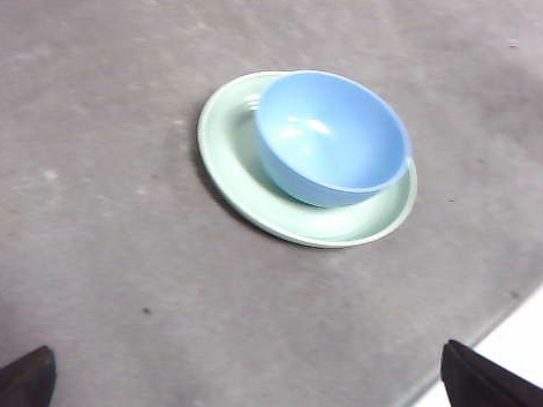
lateral gap from the fingertips to the blue bowl located at (332, 142) (cm; use signs: + is right): 8
forward reach from the jaw tips to the blue bowl located at (332, 142) (cm): 39
lateral correction for the green plate located at (227, 133) (cm; use signs: + is right): -2
